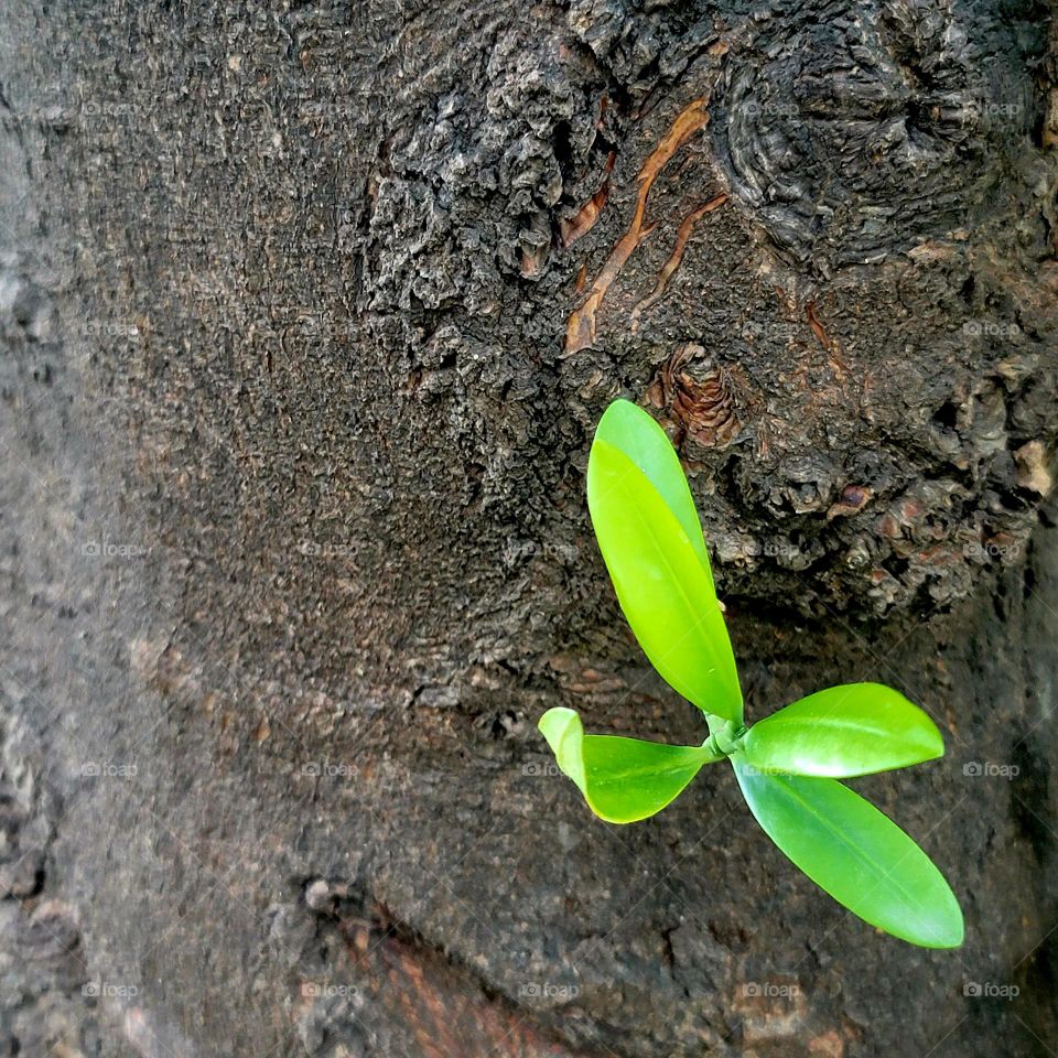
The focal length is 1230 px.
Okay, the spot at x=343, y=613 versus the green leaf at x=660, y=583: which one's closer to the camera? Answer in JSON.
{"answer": "green leaf at x=660, y=583"}
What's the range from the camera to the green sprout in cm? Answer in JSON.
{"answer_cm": 24.9}
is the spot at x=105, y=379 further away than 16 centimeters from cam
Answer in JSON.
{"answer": true}
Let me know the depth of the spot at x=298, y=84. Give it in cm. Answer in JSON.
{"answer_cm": 26.0}
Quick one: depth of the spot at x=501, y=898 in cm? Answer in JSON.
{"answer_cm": 28.3}
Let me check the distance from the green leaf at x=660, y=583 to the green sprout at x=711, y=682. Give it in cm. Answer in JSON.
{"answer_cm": 2.5}
